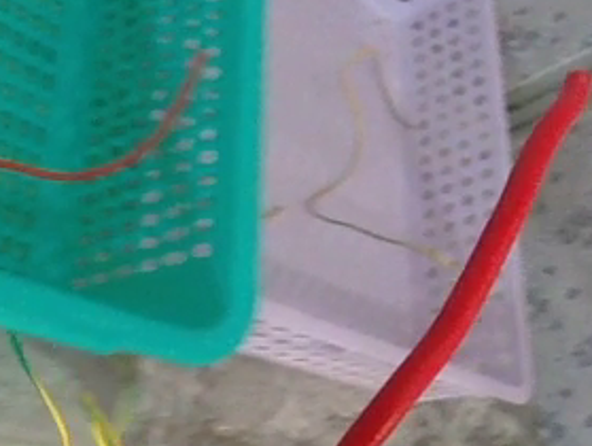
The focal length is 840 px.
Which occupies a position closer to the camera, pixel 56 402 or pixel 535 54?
pixel 56 402

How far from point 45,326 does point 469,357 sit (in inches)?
13.44

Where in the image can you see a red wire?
(419, 353)

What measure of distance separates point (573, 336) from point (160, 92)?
501 millimetres

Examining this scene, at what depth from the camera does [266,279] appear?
0.481m

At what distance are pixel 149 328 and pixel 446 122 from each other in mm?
387

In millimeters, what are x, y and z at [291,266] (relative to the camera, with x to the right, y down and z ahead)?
(-3, 27, 501)

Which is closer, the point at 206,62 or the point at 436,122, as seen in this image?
the point at 206,62

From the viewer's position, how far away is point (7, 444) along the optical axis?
0.335 metres

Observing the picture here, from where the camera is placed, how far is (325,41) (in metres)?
0.600

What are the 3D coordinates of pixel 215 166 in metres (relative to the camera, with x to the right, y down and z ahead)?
(-0.033, -0.022, 0.345)

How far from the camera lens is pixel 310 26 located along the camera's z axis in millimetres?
592

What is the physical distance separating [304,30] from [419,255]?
0.568 feet

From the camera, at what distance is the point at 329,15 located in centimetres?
61.5

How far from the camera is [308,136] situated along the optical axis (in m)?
0.553

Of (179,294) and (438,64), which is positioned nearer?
(179,294)

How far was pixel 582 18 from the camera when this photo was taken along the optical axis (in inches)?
29.21

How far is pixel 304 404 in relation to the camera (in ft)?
1.560
